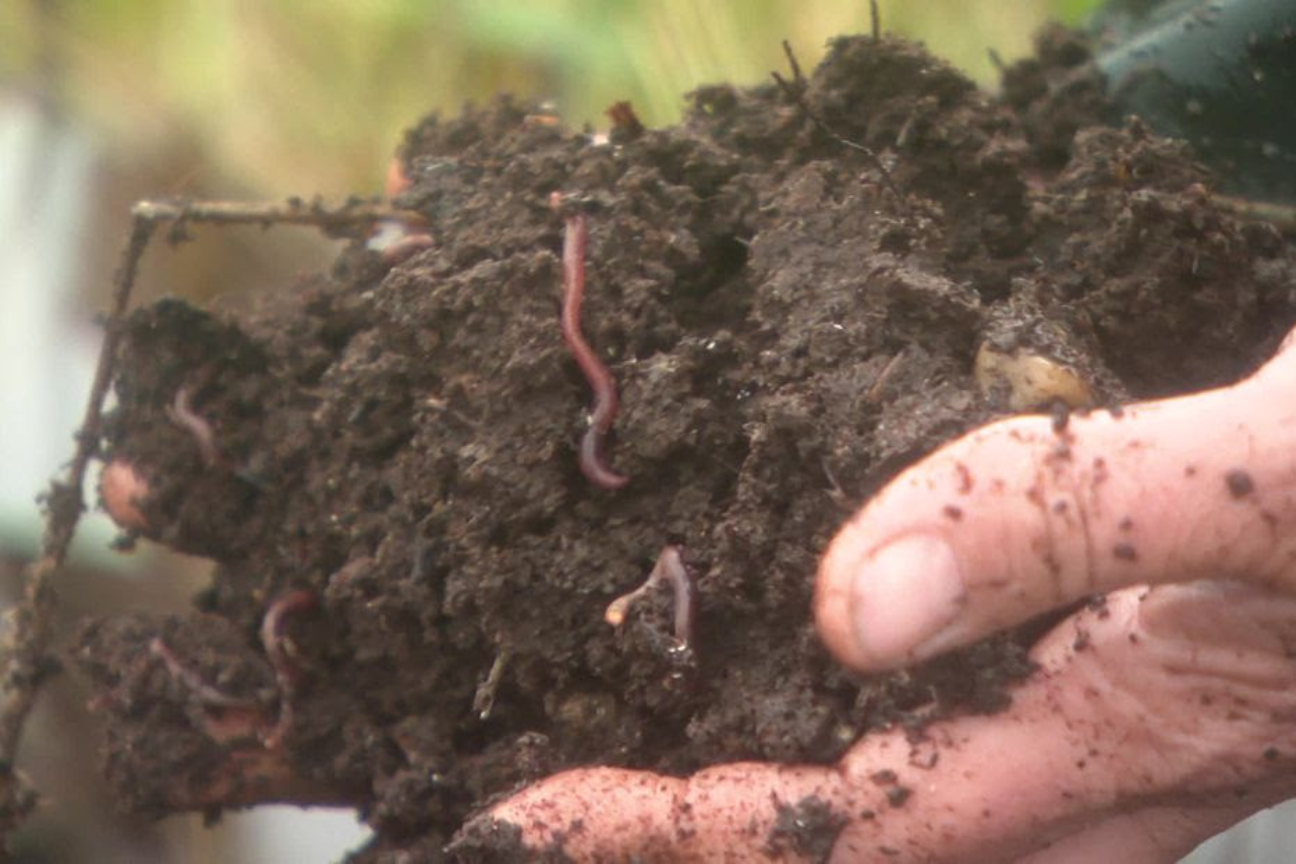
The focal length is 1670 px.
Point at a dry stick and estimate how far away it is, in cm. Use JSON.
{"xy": [271, 212], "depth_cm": 25.7}
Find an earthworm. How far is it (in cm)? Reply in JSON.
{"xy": [585, 354], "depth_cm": 20.8}
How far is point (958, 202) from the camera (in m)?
0.224
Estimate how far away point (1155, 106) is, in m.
0.269
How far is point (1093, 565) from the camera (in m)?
0.164
